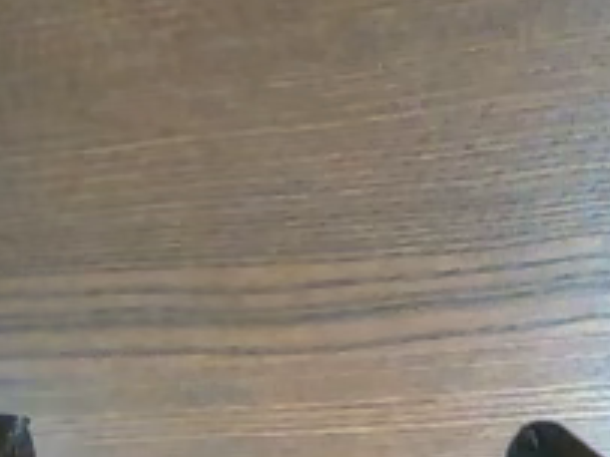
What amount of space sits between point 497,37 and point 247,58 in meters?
0.07

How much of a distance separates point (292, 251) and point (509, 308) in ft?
0.21

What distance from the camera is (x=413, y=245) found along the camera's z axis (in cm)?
27.8

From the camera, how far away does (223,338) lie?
0.973 feet

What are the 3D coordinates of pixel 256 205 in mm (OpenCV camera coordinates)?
(-14, -7, 280)

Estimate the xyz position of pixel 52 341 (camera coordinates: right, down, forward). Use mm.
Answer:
(-78, 34, 305)

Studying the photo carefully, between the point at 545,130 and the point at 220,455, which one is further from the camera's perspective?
the point at 220,455

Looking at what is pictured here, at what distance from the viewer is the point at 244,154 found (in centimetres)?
27.5

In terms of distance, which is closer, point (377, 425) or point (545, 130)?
point (545, 130)

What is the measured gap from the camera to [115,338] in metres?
0.30

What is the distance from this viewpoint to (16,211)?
29.1 cm

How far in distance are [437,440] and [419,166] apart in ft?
0.28

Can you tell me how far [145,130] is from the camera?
27.7 centimetres

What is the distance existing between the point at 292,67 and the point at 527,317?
0.314ft

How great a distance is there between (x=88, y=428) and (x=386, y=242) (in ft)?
0.38

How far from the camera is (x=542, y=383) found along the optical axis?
28.7cm

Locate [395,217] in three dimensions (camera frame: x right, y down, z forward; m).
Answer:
(0.025, -0.004, 0.276)

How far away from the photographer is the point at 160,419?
0.31 metres

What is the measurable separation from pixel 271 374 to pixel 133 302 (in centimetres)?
4.7

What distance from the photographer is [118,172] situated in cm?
28.2
